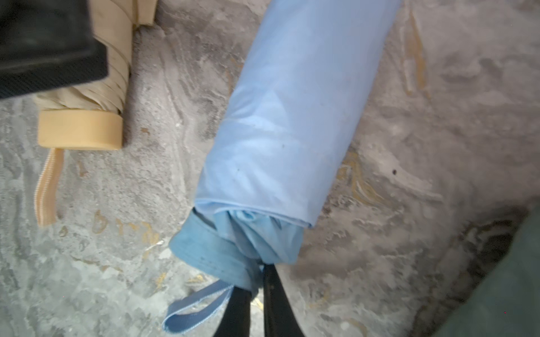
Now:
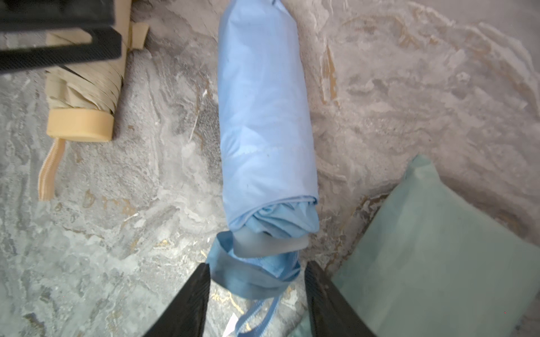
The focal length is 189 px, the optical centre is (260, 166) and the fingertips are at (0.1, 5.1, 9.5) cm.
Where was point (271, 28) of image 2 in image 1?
out of view
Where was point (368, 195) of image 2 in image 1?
[475, 221]
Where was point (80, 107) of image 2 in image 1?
[78, 108]
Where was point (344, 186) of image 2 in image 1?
[440, 208]
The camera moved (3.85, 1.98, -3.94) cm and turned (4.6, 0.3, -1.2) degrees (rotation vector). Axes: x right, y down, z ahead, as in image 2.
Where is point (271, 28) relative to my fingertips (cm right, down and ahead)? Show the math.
In image 1: out of view, so can't triangulate
Depth ≈ 12.8 cm
Right of the camera ≈ 0.7 cm
Down from the camera ≈ -8.7 cm
Offset = (right, down, depth) - fingertips = (0.7, -8.7, 12.8) - (0.1, 5.1, 9.5) = (0.6, -13.8, 3.3) cm
Would closing now pinch that exact spot? no
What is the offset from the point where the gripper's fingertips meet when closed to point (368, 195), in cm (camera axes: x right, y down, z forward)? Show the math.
In image 1: (475, 221)
Lens distortion: small
Without the rotation = (475, 221) rotated by (-4.6, -0.3, 1.2) degrees = (477, 242)
Disparity in x = 477 - 368 = 109 px
Pixels from centre = 477 - 260 = 217 px
Depth = (focal length · move right - pixels from centre · move ahead) / disparity = (189 · 3.85 - 217 · (-3.94)) / 109 = (727.65 - (-854.98)) / 109 = 1582.63 / 109 = 14.5 cm
Right of the camera = (x - centre x) · depth / focal length = (368 - 260) · 14.5 / 189 = 8.3 cm
Down from the camera = (y - centre y) · depth / focal length = (195 - 166) · 14.5 / 189 = 2.2 cm
Offset = (right, down, depth) - fingertips = (8.3, 2.2, 14.5) - (0.1, 5.1, 9.5) = (8.2, -2.9, 5.0) cm
Would closing now pinch that exact spot? no
